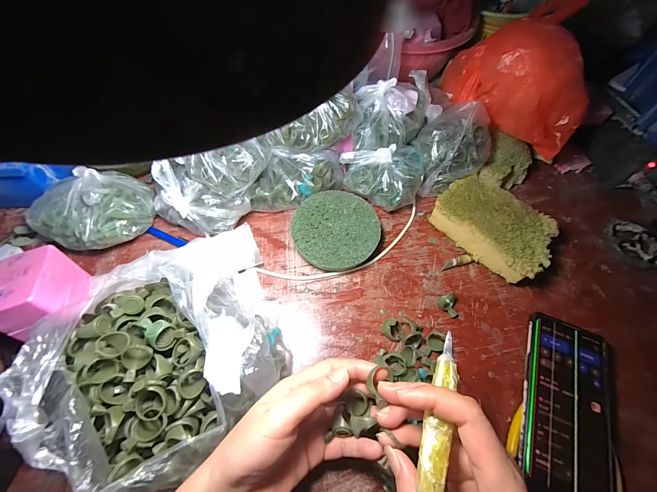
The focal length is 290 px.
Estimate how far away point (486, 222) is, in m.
0.348
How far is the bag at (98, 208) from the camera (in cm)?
33.8
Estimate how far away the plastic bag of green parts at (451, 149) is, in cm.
39.6
